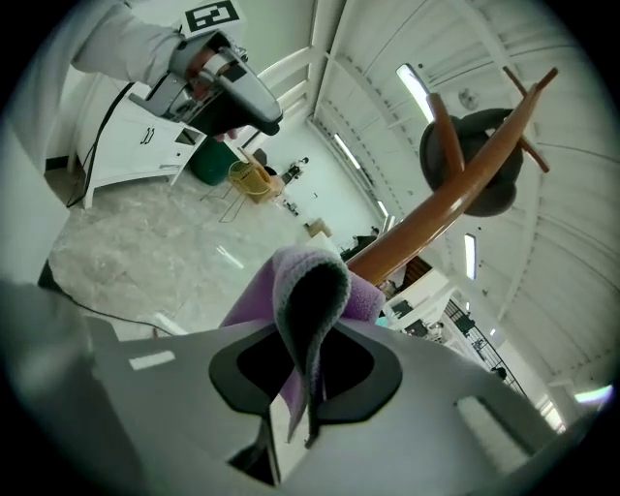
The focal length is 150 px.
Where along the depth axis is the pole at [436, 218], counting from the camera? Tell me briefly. The pole at [436, 218] sits about 10 cm away.
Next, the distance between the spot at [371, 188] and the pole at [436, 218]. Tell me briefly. Close to 482 cm.
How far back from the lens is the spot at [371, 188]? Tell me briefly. That's 424 cm.
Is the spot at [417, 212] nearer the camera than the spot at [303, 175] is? yes
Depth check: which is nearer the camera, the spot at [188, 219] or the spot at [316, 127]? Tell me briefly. Looks like the spot at [188, 219].
